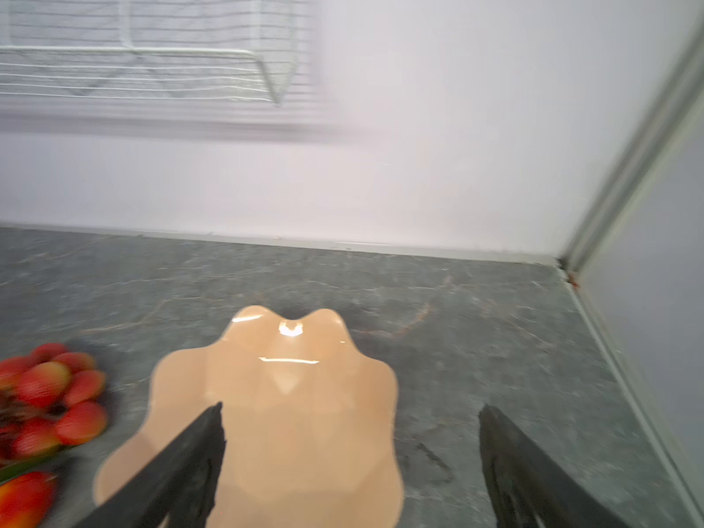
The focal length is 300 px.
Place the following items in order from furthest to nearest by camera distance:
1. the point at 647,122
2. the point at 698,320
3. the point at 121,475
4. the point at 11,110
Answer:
the point at 11,110 → the point at 647,122 → the point at 698,320 → the point at 121,475

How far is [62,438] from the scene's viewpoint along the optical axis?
30.4cm

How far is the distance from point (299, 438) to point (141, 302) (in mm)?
320

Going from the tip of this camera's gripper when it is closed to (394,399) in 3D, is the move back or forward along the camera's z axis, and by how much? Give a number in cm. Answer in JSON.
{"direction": "forward", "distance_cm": 18.7}

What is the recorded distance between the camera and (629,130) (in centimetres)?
40.7

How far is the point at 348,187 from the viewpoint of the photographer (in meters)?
0.49

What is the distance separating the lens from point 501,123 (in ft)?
1.36

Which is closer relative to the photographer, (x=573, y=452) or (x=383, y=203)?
(x=573, y=452)

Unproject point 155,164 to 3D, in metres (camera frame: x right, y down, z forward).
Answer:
(-0.337, -0.160, 0.500)

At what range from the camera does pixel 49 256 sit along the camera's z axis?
52.0 cm

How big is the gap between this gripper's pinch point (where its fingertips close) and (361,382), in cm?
23.2

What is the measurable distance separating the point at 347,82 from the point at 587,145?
0.35 metres

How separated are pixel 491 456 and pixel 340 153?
436mm

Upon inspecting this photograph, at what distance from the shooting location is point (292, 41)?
0.38 m

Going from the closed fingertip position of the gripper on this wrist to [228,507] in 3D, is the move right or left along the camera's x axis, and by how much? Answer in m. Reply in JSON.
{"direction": "left", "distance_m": 0.110}

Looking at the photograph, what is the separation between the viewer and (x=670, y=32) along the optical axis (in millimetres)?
341

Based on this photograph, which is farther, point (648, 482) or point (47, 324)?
point (47, 324)

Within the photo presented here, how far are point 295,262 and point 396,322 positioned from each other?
196mm

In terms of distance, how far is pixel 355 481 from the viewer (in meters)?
0.27

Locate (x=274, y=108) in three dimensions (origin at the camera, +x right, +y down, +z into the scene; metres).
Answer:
(-0.114, -0.215, 0.429)

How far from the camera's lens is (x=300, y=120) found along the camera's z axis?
0.44 meters

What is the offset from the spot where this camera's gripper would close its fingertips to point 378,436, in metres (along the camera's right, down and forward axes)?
(0.027, 0.103, 0.186)

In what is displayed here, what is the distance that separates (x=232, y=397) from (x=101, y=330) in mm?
241

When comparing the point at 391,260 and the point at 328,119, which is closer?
the point at 328,119

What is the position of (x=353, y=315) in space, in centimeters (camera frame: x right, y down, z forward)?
(0.2, 6.8, 43.0)

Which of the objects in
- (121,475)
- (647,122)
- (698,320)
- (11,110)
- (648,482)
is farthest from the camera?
(11,110)

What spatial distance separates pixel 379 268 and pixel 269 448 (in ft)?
0.93
